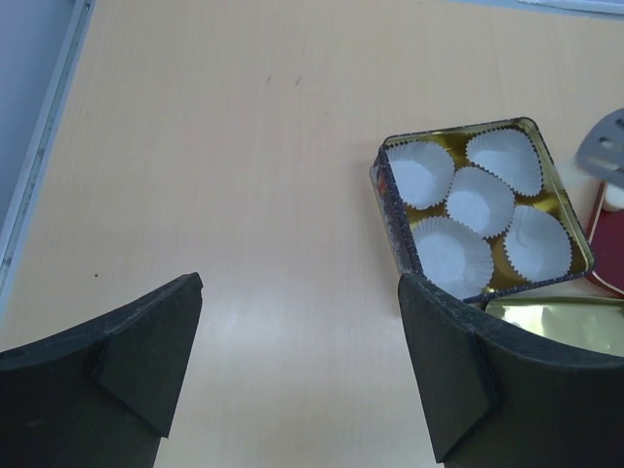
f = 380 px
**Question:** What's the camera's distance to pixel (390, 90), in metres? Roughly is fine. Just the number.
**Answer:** 0.45

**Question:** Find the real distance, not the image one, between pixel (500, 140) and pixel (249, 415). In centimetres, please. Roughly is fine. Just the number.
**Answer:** 37

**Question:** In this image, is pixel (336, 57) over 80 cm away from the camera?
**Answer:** nope

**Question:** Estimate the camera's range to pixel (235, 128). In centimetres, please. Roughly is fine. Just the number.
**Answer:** 42

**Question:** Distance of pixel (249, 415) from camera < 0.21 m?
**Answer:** nope

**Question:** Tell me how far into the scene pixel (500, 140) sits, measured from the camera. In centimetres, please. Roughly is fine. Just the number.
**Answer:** 41

